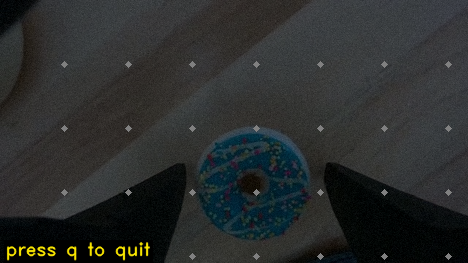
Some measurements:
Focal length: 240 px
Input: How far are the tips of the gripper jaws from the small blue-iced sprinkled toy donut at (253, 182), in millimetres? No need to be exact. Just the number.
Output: 7
